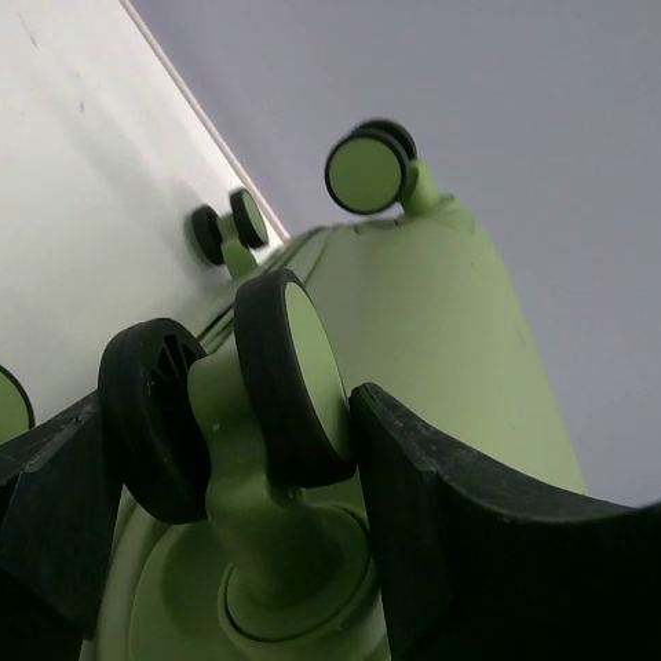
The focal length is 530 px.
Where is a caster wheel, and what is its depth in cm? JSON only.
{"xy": [289, 372], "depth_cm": 11.3}
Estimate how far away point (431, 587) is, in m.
0.08
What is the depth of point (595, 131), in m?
0.49
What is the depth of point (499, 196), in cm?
55.1
